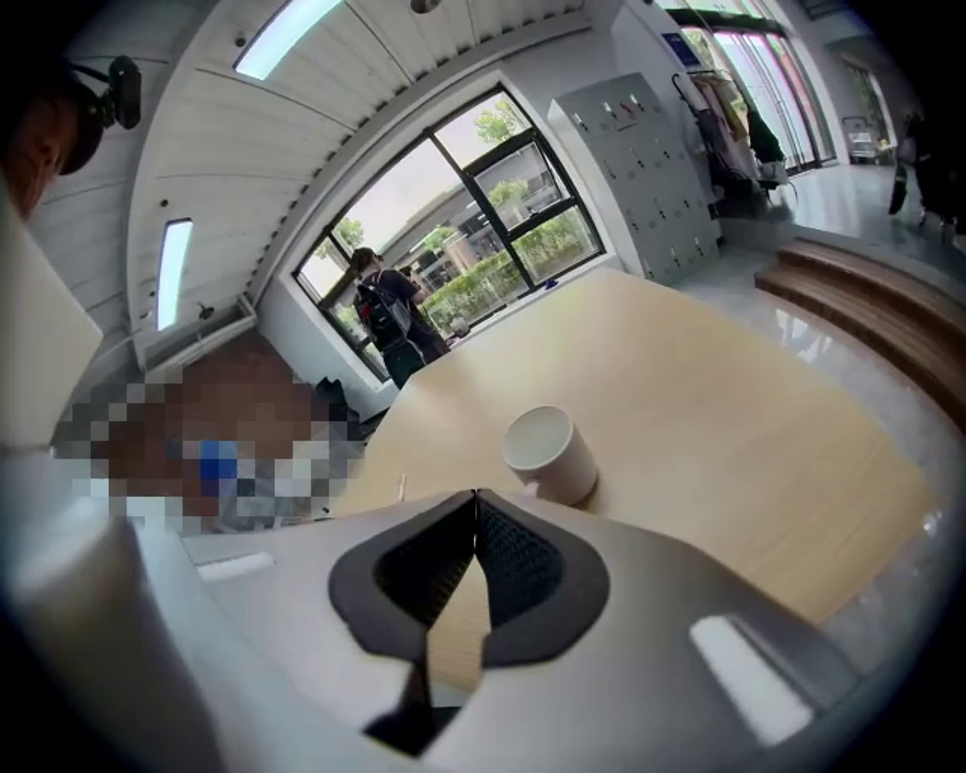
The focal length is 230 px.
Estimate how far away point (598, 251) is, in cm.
208.8
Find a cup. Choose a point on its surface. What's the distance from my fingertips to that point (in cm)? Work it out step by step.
Where the fingertips would meet: pixel (466, 487), depth ≈ 10.7 cm
Cup: pixel (545, 449), depth ≈ 19.8 cm
Forward = object depth − fingertip depth = 19.8 − 10.7 = 9.1 cm
Right of the fingertips ≈ 6.6 cm
Down from the fingertips ≈ 1.0 cm
Straight-line distance = √(forward² + right² + down²) = √(9.1² + 6.6² + 1.0²) = 11.3 cm
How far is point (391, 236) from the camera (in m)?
2.28
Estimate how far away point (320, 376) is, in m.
3.03
